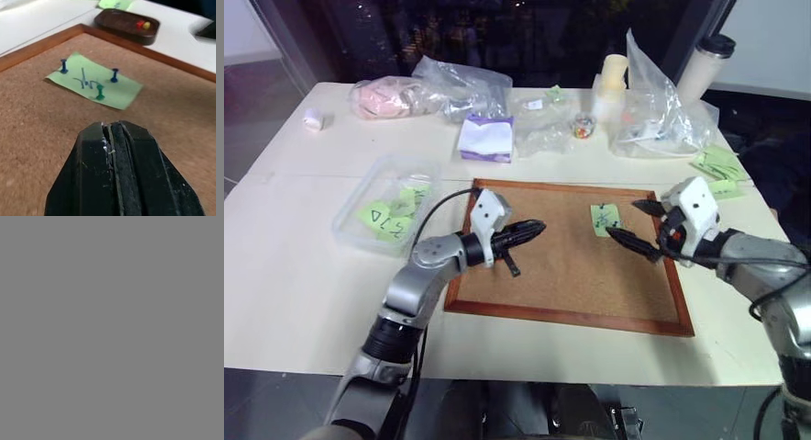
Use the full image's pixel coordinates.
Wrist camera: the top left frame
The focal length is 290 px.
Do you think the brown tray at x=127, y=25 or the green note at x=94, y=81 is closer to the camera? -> In the comparison between the brown tray at x=127, y=25 and the green note at x=94, y=81, the closer to the camera is the green note.
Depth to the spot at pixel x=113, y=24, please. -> The photo places the spot at pixel x=113, y=24 at a depth of 416 mm.
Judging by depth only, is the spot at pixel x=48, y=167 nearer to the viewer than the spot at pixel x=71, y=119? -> yep
